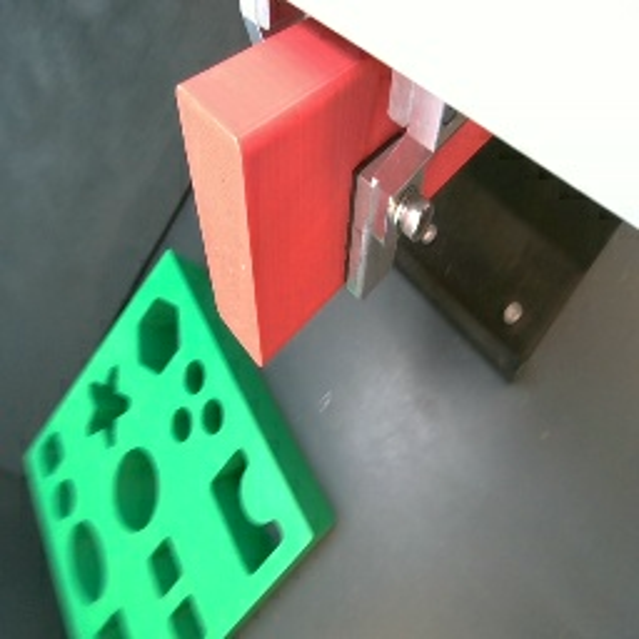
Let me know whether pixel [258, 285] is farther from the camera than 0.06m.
Yep

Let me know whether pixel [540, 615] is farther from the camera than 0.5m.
Nope

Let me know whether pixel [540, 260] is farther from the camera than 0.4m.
Nope

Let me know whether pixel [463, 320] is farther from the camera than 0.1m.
Yep

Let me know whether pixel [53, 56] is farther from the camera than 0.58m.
Nope

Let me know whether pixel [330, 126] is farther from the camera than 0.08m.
Yep

